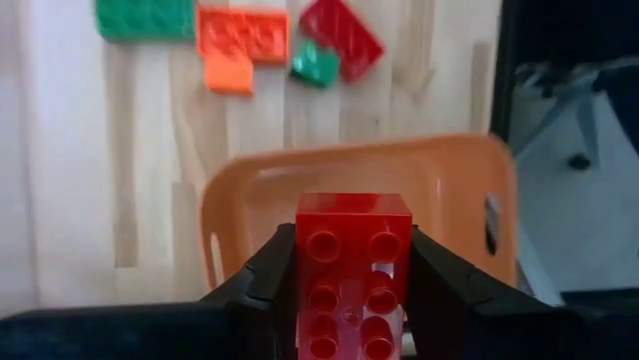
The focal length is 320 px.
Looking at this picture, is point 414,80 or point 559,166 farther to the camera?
point 559,166

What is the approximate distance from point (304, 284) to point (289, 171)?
0.184m

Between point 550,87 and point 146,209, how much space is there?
0.369 metres

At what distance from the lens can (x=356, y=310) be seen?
9.1 centimetres

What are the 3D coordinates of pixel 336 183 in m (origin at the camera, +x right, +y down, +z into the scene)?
(0.013, 0.000, 0.276)

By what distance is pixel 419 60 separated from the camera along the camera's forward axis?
27.4cm

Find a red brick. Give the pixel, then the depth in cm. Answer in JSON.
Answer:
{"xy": [351, 270], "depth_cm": 8.8}

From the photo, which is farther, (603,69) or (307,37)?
(603,69)

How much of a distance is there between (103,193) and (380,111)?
0.753 ft

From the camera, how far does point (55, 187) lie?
239 millimetres

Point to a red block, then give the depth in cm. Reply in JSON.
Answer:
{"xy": [342, 36], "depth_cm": 23.7}

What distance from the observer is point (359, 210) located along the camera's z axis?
0.087 m

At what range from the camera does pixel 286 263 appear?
76mm

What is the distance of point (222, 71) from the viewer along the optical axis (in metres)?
0.220

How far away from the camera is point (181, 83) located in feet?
0.800

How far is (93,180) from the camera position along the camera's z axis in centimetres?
24.3

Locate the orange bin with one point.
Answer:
[360,190]

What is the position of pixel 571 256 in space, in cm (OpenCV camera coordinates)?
(26.0, 7.6, 33.4)

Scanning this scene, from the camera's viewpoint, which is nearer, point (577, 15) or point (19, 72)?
point (19, 72)

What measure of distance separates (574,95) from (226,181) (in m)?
0.328
